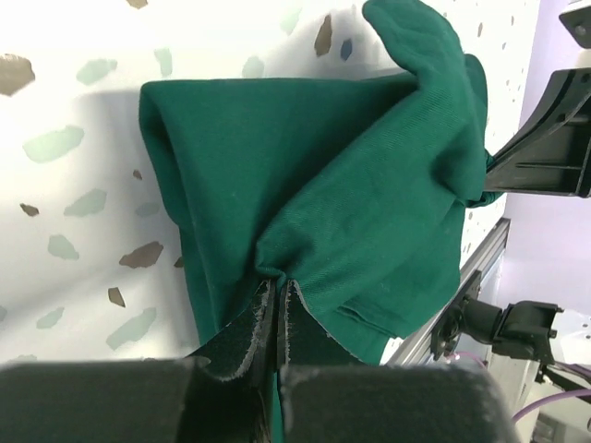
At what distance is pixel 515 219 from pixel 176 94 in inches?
32.94

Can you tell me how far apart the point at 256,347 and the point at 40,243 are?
10.8 centimetres

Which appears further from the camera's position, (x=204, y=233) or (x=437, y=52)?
(x=437, y=52)

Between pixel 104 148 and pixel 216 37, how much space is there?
0.07 metres

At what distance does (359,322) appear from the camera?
0.25 m

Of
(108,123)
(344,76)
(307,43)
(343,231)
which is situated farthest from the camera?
(344,76)

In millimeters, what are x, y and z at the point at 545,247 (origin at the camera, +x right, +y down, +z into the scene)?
(529, 51, 772)

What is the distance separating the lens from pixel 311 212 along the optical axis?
0.15 m

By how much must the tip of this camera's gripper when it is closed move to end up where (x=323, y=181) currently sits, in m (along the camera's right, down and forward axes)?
(0.018, -0.043, 0.007)

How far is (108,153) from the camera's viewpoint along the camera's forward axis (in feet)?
0.48

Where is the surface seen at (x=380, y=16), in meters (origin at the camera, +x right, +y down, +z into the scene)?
(0.043, -0.112, 0.192)

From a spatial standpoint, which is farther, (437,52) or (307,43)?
(307,43)

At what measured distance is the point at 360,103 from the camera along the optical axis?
0.20 metres

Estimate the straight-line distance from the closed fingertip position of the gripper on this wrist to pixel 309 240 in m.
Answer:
0.02

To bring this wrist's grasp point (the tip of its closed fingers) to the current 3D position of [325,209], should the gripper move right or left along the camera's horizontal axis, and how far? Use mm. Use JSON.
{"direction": "right", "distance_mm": 19}

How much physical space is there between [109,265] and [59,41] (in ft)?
0.29

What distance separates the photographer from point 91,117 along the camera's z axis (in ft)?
0.46

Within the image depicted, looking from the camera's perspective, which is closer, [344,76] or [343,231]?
[343,231]

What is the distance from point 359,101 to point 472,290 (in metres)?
0.56

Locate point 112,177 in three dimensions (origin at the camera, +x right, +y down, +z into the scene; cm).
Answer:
(-8.0, -2.0, 15.1)

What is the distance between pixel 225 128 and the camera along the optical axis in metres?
0.14

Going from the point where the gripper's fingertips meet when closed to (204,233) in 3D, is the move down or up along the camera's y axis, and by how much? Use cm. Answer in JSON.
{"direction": "up", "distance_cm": 2.1}

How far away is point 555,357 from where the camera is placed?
0.51 m

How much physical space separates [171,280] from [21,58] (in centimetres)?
11.0

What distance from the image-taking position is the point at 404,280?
0.937 ft

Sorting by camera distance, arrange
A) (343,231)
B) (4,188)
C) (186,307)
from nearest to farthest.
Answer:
(4,188) → (343,231) → (186,307)

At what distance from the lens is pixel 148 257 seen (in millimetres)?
172
